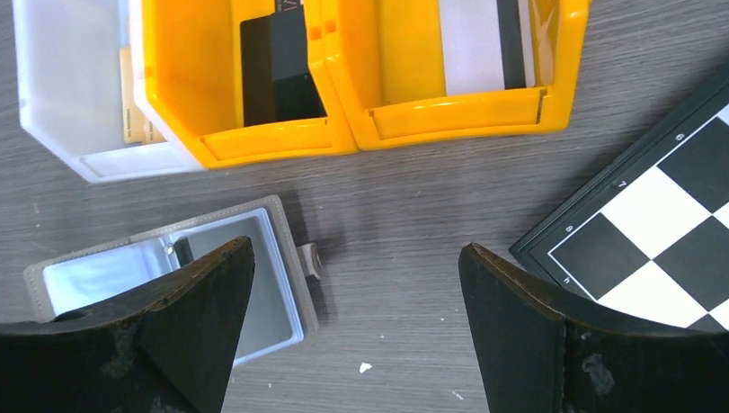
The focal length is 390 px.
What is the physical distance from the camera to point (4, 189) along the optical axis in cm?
40.4

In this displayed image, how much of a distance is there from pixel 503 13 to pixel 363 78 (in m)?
0.100

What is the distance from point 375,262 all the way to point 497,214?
0.089 m

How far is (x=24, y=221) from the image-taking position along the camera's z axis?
0.395 metres

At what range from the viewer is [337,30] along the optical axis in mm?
196

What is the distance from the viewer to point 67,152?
0.297 m

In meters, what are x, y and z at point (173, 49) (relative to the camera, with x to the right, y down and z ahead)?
(-0.124, -0.101, 0.250)

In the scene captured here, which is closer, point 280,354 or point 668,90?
point 668,90

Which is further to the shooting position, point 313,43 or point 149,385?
point 313,43

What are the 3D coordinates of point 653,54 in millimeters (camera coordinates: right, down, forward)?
(165, -87, 220)

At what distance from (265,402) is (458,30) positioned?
30.8 centimetres

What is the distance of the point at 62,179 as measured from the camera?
377 mm

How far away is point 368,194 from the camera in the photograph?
276 millimetres

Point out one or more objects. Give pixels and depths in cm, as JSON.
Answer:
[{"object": "black card", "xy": [277, 67], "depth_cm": 28.9}, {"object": "holder", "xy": [272, 300], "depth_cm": 25.9}, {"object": "silvery grey card", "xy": [470, 40], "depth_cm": 24.9}]

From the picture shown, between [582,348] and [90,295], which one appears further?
[90,295]

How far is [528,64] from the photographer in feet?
0.777

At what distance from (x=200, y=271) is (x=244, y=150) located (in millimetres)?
171

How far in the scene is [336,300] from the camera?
0.285 meters
